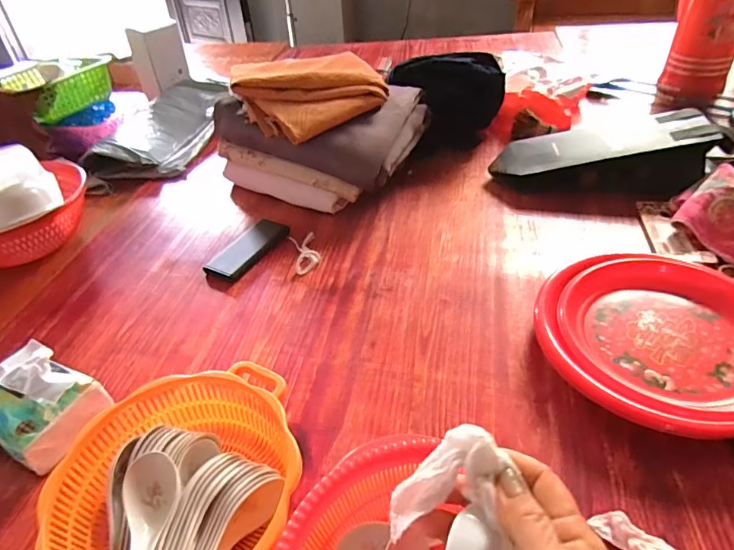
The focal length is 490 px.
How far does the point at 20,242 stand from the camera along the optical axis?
0.751 m

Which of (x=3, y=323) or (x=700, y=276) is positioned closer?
(x=700, y=276)

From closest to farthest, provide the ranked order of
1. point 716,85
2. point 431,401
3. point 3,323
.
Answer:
point 431,401
point 3,323
point 716,85

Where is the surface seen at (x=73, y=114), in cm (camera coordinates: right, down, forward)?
(-66.4, -36.2, 106.7)

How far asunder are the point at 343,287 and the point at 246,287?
5.85 inches

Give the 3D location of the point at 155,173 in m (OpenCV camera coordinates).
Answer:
(-0.447, -0.216, 1.006)

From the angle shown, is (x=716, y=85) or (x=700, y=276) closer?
(x=700, y=276)

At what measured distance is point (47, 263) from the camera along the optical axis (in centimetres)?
80.0

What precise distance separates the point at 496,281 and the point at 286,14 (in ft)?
7.916

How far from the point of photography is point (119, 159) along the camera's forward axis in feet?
3.369

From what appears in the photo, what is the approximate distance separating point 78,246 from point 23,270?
0.091 metres

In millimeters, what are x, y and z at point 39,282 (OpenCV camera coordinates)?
(-529, 13, 761)

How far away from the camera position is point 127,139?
110.3cm

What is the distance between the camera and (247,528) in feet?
1.466

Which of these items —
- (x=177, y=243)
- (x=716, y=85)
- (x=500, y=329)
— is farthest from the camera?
(x=716, y=85)

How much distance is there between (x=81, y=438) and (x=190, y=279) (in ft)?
1.094

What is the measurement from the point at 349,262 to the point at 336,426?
284mm

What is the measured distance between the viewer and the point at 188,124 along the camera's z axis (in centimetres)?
115.3

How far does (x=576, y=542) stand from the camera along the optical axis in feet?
0.826

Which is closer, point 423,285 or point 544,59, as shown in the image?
point 423,285

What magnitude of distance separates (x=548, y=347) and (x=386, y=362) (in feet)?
0.626

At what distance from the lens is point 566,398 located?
0.547m

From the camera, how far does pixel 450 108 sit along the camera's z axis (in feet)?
3.180
